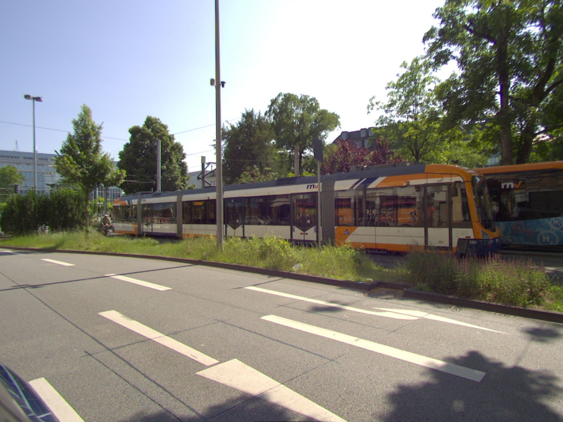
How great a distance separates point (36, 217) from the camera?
2229 cm

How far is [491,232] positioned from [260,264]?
290 inches

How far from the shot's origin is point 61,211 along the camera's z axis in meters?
22.9

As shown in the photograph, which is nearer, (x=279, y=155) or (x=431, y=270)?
(x=431, y=270)

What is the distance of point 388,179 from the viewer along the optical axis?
1280cm

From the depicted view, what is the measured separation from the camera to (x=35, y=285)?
26.2 ft

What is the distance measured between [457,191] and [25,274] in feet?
42.1

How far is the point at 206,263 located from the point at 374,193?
7.17 meters

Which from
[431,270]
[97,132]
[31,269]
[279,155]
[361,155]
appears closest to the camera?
[431,270]

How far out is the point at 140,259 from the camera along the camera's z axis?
13.7m

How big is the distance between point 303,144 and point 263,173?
20048mm

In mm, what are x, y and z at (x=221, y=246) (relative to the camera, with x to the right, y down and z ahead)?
(-2025, 1174, 11931)

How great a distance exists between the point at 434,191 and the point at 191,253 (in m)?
8.64

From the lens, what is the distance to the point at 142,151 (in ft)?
163

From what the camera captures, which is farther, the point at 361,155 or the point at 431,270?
the point at 361,155

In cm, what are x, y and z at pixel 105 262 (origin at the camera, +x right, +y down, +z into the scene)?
(-623, 177, 1268)

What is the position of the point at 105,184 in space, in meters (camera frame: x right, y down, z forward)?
(-9.65, -1.41, 19.65)

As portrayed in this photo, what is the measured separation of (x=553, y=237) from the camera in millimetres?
12249

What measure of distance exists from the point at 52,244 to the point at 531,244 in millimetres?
22351

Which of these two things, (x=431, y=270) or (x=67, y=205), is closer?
(x=431, y=270)

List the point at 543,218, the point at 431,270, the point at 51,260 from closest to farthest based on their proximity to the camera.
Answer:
1. the point at 431,270
2. the point at 543,218
3. the point at 51,260

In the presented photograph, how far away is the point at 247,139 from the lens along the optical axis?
33.7 meters

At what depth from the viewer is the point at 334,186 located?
1434cm
